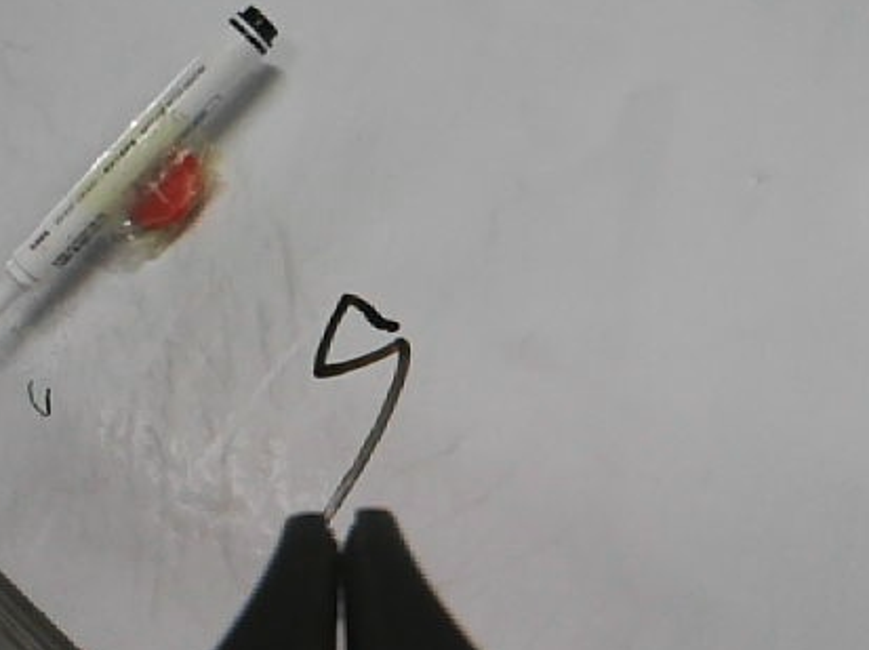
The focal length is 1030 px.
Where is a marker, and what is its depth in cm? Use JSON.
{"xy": [99, 200], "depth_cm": 33.9}
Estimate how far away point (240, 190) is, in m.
0.342
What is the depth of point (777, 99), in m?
0.272
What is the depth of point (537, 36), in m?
0.311
